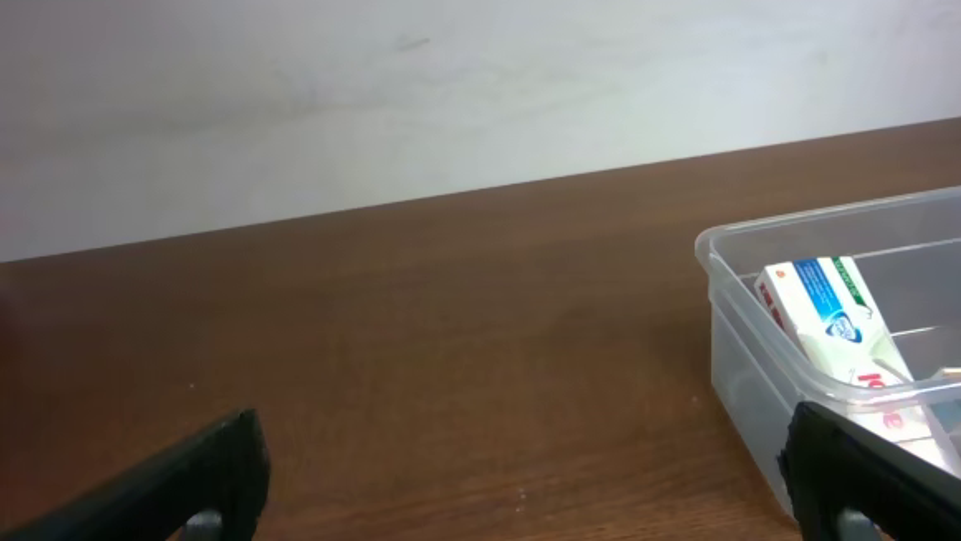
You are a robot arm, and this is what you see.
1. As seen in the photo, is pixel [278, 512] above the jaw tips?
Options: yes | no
no
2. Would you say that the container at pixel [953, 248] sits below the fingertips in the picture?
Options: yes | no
no
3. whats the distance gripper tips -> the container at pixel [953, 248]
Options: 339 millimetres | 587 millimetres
339 millimetres
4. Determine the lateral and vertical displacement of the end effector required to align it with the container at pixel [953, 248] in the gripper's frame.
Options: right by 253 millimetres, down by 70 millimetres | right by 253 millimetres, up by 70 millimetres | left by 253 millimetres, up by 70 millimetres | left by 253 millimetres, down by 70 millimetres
right by 253 millimetres, down by 70 millimetres
